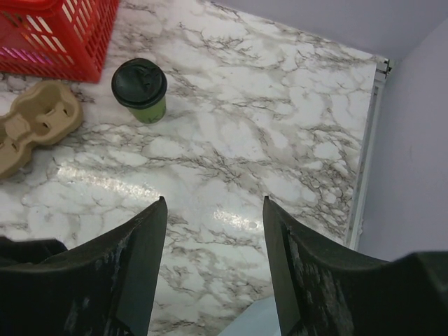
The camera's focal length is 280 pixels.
In which direction and by how much should the end effector translate sideways to align with the black lid? A rough figure will do. Answer: Left by 5 in.
How far must you still advance to be level with the black lid? A rough figure will do. Answer: Approximately 13 in.
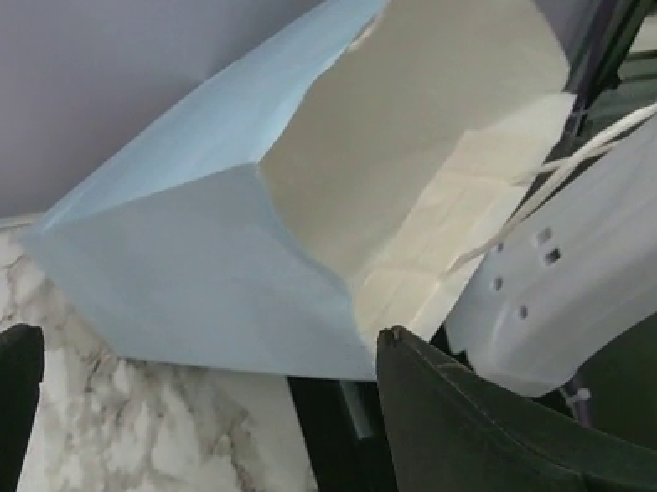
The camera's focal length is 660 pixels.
In which direction and by how much should the end effector translate sideways to align with the light blue paper bag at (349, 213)? A rough figure will do. Answer: Right by 3 in.
How far must you still advance to be level with the light blue paper bag? A rough figure will do. Answer: Approximately 7 in.
